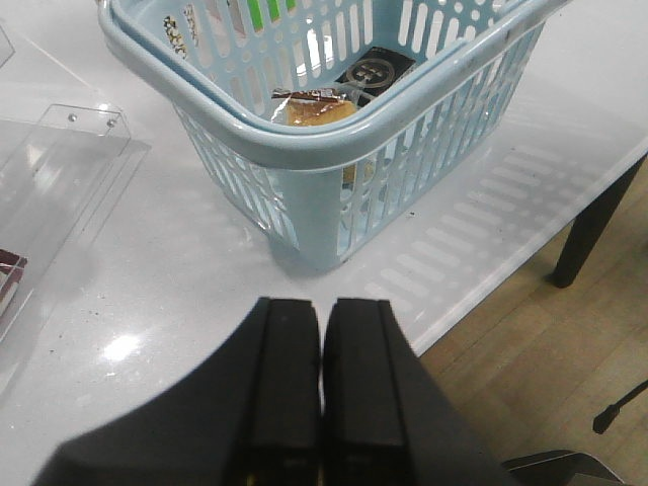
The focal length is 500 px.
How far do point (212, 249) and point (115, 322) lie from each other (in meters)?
0.09

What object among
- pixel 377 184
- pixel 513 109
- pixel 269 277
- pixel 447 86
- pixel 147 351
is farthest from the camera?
pixel 513 109

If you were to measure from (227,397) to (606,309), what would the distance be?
4.465ft

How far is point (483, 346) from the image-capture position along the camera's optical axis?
119.3 centimetres

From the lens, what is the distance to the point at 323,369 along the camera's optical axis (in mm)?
99

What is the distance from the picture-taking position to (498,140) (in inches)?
19.25

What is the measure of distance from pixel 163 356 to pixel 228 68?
0.24m

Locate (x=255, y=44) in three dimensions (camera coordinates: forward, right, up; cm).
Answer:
(43.8, -6.1, 15.5)

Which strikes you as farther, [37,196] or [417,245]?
[37,196]

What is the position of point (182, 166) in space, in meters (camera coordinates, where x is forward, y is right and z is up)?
(0.490, -0.140, 0.053)

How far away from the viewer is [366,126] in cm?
24.7

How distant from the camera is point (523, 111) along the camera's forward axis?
509 millimetres

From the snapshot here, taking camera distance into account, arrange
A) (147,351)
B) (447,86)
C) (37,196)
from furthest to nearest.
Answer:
(37,196) → (147,351) → (447,86)

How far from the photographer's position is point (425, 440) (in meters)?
0.07

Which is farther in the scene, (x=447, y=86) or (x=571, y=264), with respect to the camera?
(x=571, y=264)

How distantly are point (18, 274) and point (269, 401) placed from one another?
41.2 cm

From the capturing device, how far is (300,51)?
48.5 cm

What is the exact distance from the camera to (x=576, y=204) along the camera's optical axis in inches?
17.36

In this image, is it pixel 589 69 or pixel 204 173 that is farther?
pixel 589 69

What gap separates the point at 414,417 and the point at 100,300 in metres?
0.39

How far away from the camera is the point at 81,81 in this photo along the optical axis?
0.58 m

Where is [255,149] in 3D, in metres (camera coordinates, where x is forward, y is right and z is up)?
(0.248, -0.035, 0.036)

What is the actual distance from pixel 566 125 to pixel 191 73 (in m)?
0.38
